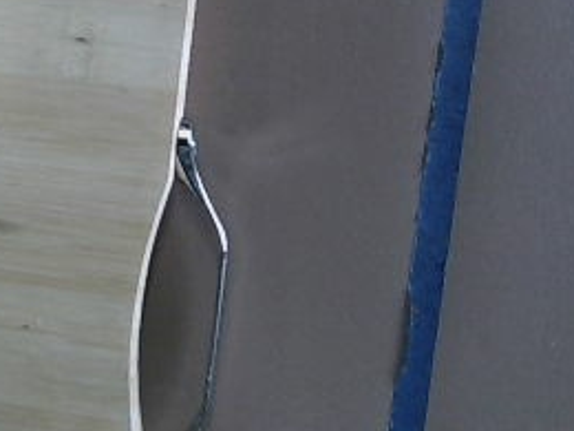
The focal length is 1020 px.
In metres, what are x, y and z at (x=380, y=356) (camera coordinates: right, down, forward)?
(0.027, 0.041, 0.311)

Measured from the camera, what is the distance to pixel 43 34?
28.3 cm

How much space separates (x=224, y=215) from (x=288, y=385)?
0.054m

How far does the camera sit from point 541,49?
0.299 metres

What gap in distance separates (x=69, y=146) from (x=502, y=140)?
0.125 meters

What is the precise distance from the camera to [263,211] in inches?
11.99

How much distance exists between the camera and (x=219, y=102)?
11.79 inches

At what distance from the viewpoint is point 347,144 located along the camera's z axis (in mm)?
302

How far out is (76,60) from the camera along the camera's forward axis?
28.5cm

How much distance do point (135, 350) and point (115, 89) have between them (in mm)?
76

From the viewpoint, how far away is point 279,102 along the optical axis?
0.984 ft

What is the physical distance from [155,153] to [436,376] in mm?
105

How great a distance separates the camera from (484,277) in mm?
308

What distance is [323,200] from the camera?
0.304 metres

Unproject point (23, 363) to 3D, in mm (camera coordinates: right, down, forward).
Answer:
(-76, 43, 296)

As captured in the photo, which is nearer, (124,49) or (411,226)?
(124,49)

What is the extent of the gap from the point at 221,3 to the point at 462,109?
3.01 inches

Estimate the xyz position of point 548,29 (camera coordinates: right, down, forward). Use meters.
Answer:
(0.075, -0.053, 0.298)

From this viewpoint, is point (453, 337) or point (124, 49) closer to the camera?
point (124, 49)

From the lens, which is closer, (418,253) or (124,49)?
(124,49)

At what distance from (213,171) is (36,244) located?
56 mm
